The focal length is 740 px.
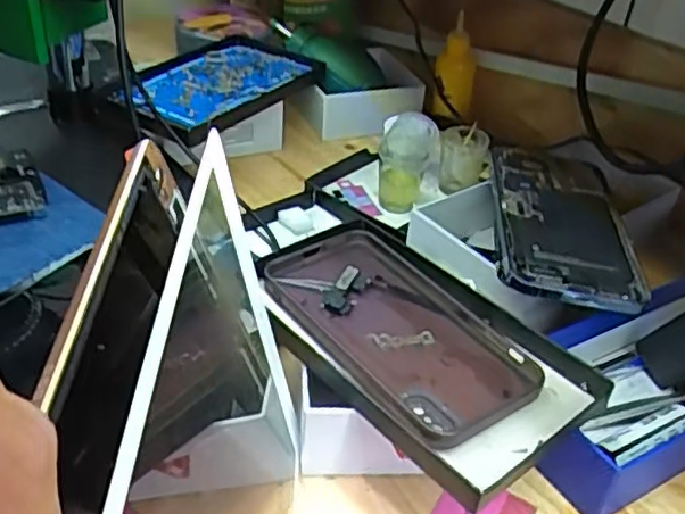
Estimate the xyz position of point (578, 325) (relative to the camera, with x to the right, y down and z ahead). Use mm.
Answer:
(130, 38, 406)

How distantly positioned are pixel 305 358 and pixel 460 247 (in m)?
0.13

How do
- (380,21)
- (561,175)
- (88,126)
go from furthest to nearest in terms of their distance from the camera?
(380,21), (88,126), (561,175)

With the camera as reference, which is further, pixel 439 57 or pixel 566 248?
pixel 439 57

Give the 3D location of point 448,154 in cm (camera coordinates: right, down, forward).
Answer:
(7.9, -7.6, 54.3)

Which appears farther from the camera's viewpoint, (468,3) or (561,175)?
(468,3)

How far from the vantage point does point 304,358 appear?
1.163 ft

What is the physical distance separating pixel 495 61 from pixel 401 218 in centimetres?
17.7

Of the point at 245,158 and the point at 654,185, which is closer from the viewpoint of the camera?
the point at 654,185

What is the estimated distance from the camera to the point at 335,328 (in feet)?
1.22

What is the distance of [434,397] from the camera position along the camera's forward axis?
337mm

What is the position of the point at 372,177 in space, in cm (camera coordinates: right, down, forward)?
(2.5, -6.4, 59.9)

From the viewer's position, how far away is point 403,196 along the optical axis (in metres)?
0.54

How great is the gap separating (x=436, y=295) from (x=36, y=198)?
0.26 meters

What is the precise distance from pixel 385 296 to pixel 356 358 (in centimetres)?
5.3

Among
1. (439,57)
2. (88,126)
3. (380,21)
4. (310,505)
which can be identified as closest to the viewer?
(310,505)

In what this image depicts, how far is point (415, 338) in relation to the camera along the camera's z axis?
1.196ft

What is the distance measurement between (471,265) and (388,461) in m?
0.13

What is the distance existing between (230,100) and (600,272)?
0.30 meters

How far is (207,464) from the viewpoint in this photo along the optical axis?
0.36m

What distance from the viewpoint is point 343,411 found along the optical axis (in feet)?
1.10

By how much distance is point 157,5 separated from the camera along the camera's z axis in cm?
85.5

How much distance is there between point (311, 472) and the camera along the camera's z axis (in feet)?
1.17
